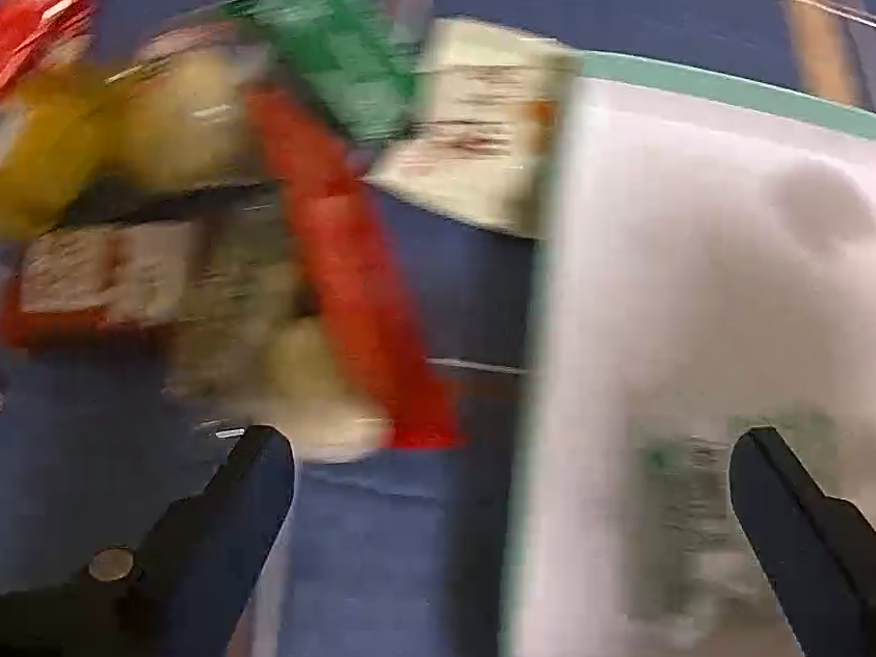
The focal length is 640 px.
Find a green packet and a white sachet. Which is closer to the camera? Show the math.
Green packet: at (708, 527), depth ≈ 18.5 cm
White sachet: at (479, 111), depth ≈ 23.2 cm
Comparison: 18.5 < 23.2
Closer: green packet
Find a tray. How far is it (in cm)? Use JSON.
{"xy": [770, 297], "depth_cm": 22.2}
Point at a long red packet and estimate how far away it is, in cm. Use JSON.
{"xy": [354, 257], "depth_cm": 18.1}
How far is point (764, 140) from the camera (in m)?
0.245
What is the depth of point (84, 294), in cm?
18.0
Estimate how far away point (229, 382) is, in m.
0.164
